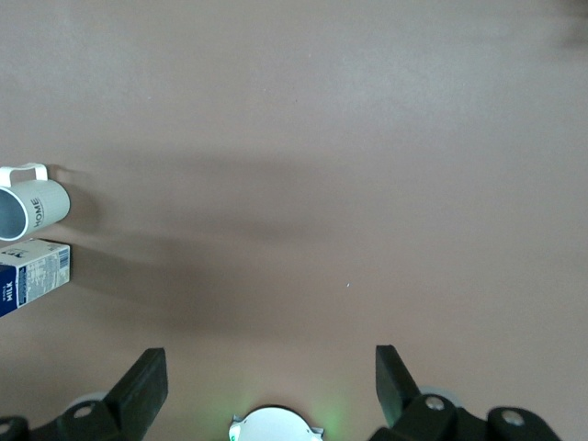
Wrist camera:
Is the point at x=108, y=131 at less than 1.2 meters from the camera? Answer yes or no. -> Yes
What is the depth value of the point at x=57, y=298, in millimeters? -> 666 millimeters
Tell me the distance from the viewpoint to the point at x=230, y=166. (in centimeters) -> 56.7 centimeters
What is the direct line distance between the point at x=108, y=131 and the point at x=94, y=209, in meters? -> 0.139 meters
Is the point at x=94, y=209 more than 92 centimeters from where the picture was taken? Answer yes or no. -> No
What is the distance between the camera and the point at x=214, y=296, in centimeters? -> 63.3 centimeters
